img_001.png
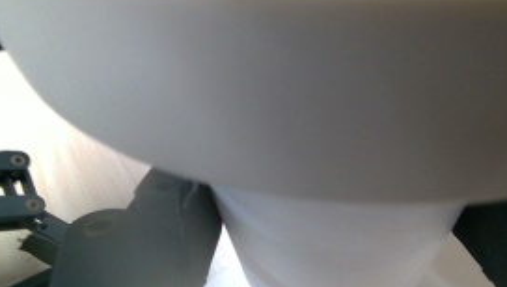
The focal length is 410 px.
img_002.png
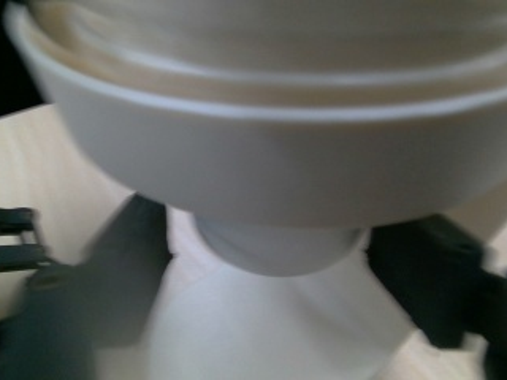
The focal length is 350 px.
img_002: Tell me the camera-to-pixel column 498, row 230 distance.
27.2 cm

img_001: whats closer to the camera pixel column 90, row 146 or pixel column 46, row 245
pixel column 46, row 245

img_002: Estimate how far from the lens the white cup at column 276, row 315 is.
21.5 cm

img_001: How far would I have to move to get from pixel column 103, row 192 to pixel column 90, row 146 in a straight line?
4.7 cm

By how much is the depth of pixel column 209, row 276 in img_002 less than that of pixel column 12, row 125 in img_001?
7.8 cm

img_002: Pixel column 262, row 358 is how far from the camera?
19.6 cm

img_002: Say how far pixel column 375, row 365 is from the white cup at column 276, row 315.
6.1 cm

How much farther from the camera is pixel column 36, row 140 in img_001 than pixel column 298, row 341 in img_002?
10.1 cm

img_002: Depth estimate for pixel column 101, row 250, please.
7.0 cm

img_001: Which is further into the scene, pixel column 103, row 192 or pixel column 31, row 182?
pixel column 103, row 192

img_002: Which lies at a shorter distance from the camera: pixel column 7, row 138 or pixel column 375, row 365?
pixel column 375, row 365

